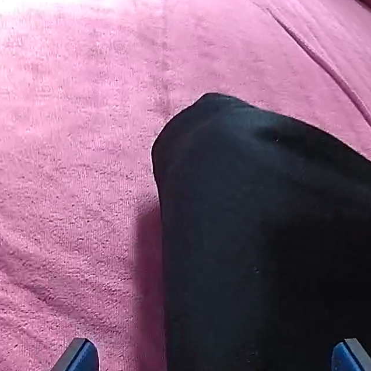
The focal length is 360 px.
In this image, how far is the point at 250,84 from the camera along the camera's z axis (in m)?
0.295

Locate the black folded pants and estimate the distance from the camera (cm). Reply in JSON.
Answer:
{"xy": [314, 277], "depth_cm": 13.7}

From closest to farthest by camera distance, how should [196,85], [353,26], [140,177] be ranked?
[140,177], [196,85], [353,26]

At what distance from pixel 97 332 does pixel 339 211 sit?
121 millimetres

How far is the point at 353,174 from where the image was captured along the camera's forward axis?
161mm

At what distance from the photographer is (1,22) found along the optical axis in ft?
0.819

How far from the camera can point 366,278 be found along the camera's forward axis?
14.6 centimetres

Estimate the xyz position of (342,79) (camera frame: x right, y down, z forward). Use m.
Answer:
(0.179, -0.130, 0.381)

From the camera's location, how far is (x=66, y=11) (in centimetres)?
28.0

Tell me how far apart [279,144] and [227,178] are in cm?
3.0

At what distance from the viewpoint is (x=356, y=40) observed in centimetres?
56.4

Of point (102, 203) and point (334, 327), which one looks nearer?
point (334, 327)

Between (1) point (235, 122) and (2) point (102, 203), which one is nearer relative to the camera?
(1) point (235, 122)

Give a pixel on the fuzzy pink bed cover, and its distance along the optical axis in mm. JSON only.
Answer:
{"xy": [0, 80], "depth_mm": 211}

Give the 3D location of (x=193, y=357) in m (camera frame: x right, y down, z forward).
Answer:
(0.002, 0.061, 0.118)

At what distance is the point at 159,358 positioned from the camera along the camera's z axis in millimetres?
151

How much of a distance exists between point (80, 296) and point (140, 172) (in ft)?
0.260

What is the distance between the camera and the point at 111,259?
170mm

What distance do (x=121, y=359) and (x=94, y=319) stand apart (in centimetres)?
2.2
